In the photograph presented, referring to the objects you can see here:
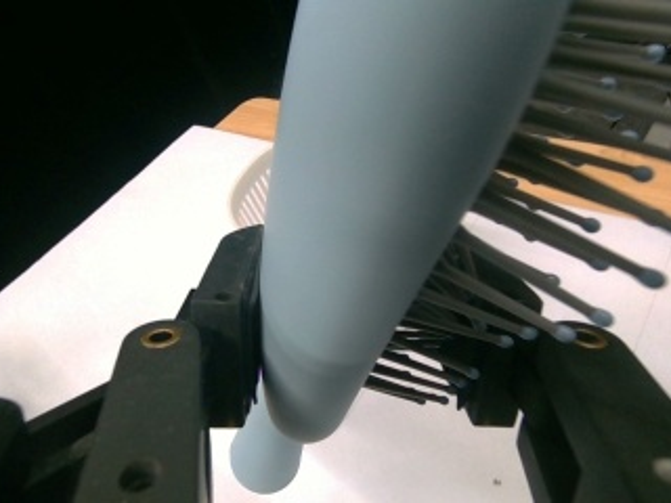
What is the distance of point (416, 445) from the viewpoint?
0.255 meters

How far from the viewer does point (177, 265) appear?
0.411 m

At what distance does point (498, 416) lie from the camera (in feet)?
0.283

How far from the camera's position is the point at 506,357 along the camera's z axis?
81 mm

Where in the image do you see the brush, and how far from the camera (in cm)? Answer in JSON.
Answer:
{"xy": [370, 210], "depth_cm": 5.3}

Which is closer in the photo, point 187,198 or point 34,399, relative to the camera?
point 34,399

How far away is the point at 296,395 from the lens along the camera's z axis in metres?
0.084

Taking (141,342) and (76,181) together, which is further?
(76,181)

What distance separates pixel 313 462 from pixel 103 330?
0.743 ft

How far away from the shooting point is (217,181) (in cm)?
48.3

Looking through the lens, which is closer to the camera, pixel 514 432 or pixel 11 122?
pixel 514 432

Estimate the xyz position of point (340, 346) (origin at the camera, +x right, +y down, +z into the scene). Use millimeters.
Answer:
(1, 15, 71)

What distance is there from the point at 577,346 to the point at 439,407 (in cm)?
21.0

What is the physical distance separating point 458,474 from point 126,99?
3.835 feet

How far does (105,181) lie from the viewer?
3.678 ft

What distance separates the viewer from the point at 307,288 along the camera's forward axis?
64 millimetres

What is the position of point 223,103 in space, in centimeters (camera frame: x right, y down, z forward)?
(-34.8, -45.7, 138.9)
